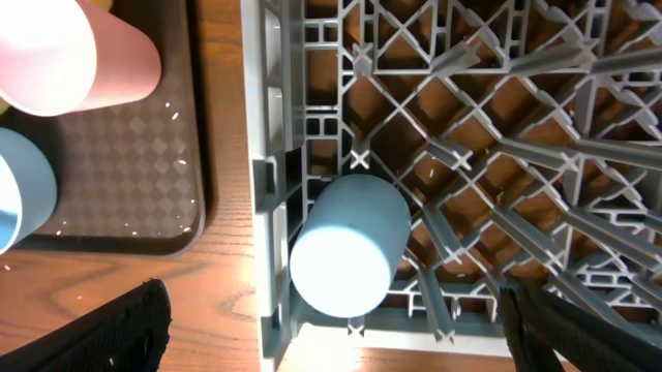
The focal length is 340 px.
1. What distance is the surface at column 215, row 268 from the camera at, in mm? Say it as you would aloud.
Three hundred twelve millimetres.
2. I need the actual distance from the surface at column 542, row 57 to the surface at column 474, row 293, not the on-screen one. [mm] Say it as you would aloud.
One hundred eighty millimetres.
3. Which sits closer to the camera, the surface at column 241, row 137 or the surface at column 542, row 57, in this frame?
The surface at column 542, row 57.
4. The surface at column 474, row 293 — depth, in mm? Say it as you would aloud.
Two hundred sixty-nine millimetres.
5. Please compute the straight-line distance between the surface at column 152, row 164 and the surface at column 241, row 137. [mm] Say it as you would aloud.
Eighty-five millimetres.
